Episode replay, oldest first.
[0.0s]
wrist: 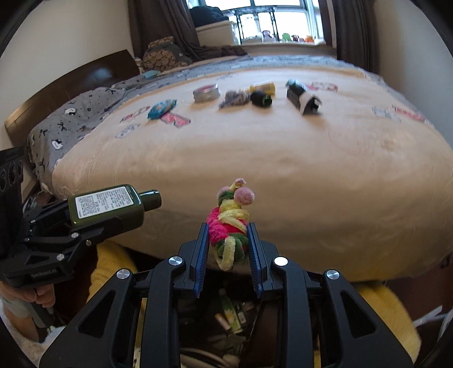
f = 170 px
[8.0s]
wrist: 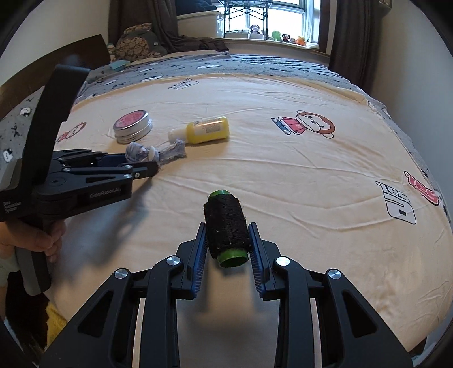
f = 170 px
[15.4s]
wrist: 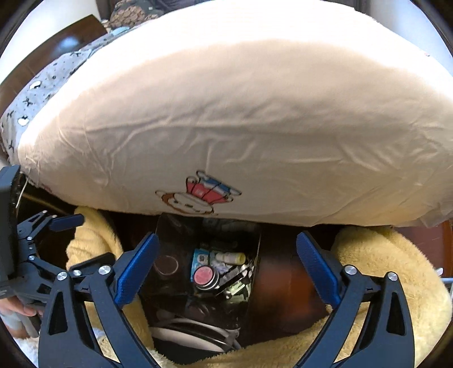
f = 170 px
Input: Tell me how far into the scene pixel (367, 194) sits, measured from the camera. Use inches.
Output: Roughly 5.2 inches from the viewpoint.
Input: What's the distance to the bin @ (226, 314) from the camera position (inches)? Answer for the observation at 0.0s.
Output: Approximately 17.4 inches.
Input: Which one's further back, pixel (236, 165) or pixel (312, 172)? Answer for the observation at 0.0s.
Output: Pixel (236, 165) lies farther out.
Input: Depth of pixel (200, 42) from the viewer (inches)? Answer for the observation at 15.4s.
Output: 3.5 inches from the camera.
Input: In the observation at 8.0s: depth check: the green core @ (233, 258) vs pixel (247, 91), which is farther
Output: Pixel (247, 91) lies farther out.
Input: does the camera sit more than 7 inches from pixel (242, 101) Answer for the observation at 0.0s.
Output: Yes
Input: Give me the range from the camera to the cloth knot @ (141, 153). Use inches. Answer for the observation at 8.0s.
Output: Roughly 7.3 inches.
